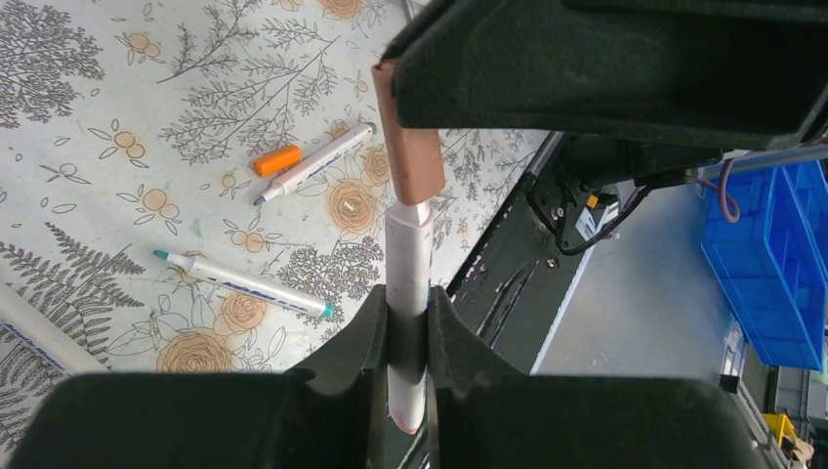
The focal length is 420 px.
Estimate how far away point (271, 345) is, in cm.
27.1
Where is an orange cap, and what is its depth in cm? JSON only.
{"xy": [283, 156], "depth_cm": 27.9}
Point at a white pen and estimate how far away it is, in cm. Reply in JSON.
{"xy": [285, 183], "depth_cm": 27.7}
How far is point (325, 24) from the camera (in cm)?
32.0
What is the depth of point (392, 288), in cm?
11.2
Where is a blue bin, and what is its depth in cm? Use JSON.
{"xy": [760, 249], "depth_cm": 60.6}
